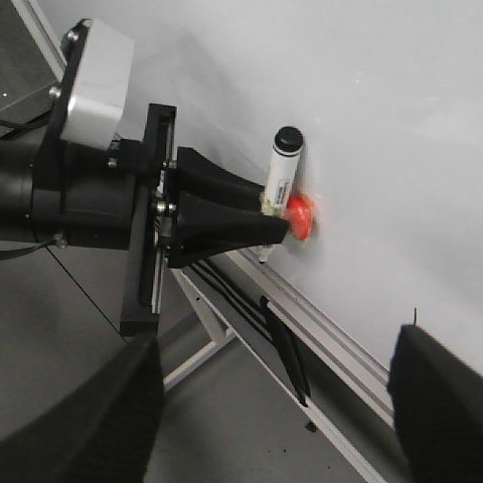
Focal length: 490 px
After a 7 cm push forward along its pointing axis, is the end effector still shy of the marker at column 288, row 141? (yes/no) Yes.
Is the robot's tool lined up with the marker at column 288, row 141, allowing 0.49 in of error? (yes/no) No.
